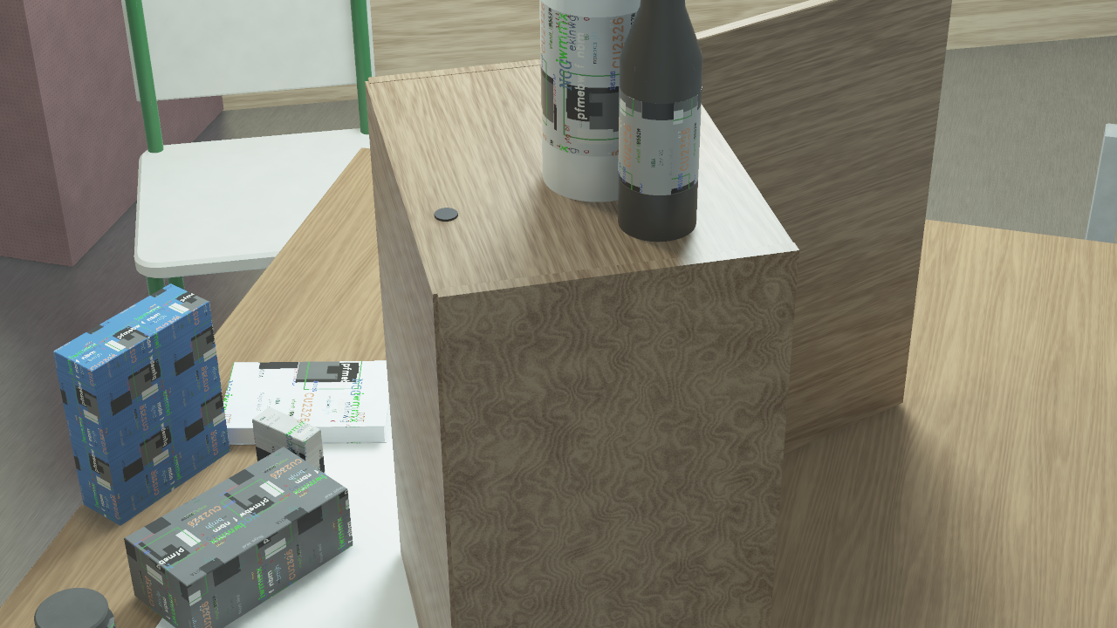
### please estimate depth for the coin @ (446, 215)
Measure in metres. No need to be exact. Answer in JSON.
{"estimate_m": 1.4}

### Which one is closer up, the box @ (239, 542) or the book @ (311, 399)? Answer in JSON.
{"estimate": "box"}

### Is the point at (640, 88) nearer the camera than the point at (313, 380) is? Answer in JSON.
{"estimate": true}

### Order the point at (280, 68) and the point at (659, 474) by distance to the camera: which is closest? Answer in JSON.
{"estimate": "point at (659, 474)"}

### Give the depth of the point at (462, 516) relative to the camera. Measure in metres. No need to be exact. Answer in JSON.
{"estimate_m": 1.4}

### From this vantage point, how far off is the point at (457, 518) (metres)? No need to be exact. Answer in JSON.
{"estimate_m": 1.4}

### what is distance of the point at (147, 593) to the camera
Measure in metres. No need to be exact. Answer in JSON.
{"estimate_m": 1.8}

